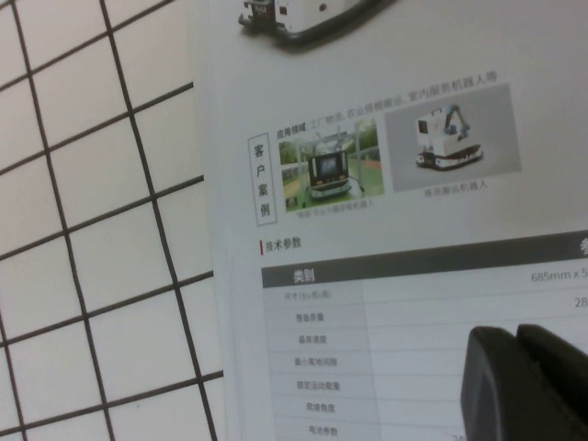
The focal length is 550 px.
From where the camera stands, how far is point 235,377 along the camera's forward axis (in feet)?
0.783

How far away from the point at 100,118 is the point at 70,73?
0.032 m

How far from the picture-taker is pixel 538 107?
7.63 inches

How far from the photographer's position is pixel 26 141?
300mm

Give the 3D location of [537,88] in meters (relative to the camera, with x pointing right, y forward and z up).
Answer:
(0.086, 0.194, 0.049)

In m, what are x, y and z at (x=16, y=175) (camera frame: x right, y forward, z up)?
(-0.146, 0.299, 0.028)

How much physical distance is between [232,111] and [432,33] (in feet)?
0.294

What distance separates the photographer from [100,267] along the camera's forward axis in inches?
10.70

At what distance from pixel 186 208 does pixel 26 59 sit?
13.2 cm

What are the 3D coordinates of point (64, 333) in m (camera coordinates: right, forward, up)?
(-0.113, 0.279, -0.053)

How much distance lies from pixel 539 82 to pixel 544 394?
0.143m

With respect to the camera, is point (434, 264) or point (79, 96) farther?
point (79, 96)

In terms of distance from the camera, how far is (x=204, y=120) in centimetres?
25.4

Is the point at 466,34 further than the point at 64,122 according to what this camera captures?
No

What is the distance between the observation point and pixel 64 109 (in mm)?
288

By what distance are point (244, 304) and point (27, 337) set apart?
130 mm

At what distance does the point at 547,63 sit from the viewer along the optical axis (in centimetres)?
19.4

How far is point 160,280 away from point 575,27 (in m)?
0.198

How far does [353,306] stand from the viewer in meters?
0.218

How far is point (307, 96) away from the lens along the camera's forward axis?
0.234 metres
